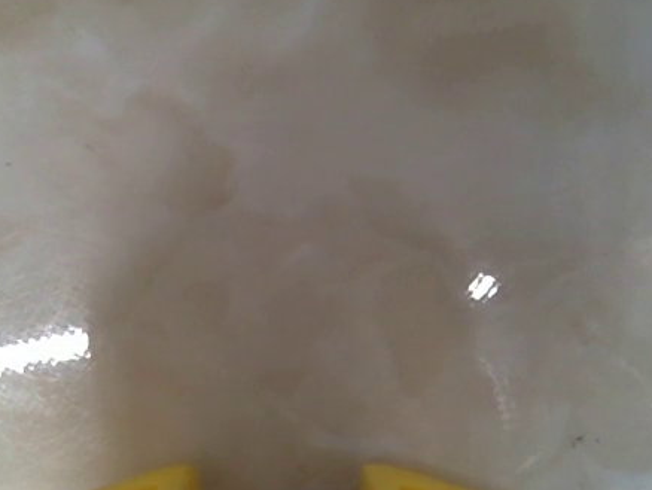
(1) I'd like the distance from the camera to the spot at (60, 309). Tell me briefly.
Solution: Looking through the camera, the spot at (60, 309) is about 80 mm away.
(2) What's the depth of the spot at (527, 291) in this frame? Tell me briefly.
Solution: The estimated depth of the spot at (527, 291) from the camera is 84 mm.
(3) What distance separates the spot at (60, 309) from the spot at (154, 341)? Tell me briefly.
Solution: The Euclidean distance from the spot at (60, 309) to the spot at (154, 341) measures 14 mm.
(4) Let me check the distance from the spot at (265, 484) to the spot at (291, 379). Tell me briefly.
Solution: Straight-line distance, the spot at (265, 484) to the spot at (291, 379): 20 mm.
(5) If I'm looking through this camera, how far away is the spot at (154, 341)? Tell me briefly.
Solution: From where the picture was taken, the spot at (154, 341) is about 82 mm away.
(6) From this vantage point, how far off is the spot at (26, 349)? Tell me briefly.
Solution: The spot at (26, 349) sits 82 mm from the camera.
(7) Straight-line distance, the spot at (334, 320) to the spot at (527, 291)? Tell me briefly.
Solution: The distance of the spot at (334, 320) from the spot at (527, 291) is about 27 mm.
